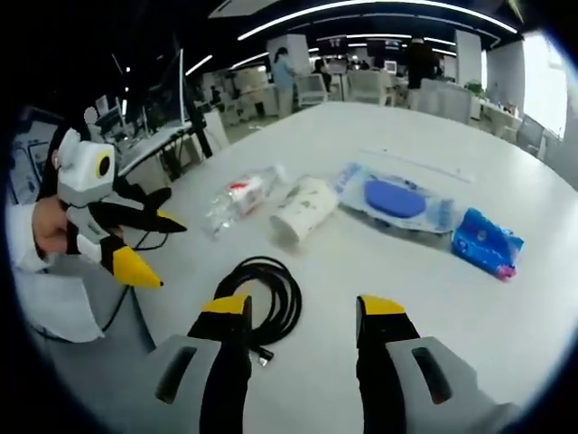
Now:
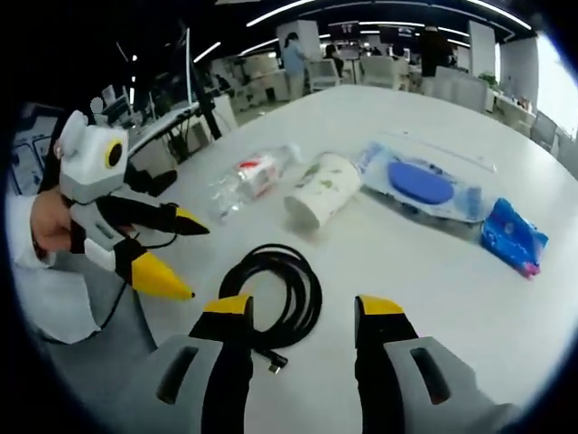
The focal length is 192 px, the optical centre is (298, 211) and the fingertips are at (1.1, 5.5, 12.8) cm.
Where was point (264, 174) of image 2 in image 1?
[251, 195]
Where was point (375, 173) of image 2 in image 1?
[352, 191]
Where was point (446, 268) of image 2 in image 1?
[417, 275]
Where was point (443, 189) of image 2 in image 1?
[416, 203]
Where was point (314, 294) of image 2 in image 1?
[295, 298]
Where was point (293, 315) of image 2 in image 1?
[278, 315]
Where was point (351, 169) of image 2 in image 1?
[328, 190]
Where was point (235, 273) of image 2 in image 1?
[227, 282]
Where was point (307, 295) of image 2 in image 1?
[288, 299]
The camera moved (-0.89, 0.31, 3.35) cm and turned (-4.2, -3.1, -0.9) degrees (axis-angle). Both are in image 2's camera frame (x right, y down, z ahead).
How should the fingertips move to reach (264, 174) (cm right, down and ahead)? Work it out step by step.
In image 1: (251, 195)
Lens distortion: small
Corrected for the turn = (251, 195) rotated by (4.2, 3.1, 0.9) degrees = (262, 180)
Parallax in y = 180 - 174 = 6 px, too small to triangulate
Estimated depth ≈ 28.0 cm
Right of the camera ≈ -5.2 cm
Down from the camera ≈ -5.4 cm
From the fingertips = (right, down, depth) - fingertips = (-5.2, -5.4, 28.0) - (1.1, 5.5, 12.8) = (-6.3, -10.9, 15.2) cm
Would the fingertips close on that exact spot? no
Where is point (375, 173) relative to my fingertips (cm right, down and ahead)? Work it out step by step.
In image 1: (352, 191)
Lens distortion: too large to triangulate
Estimated depth ≈ 27.7 cm
Right of the camera ≈ 11.9 cm
Down from the camera ≈ -5.9 cm
From the fingertips = (right, down, depth) - fingertips = (11.9, -5.9, 27.7) - (1.1, 5.5, 12.8) = (10.8, -11.4, 14.9) cm
Would the fingertips close on that exact spot? no
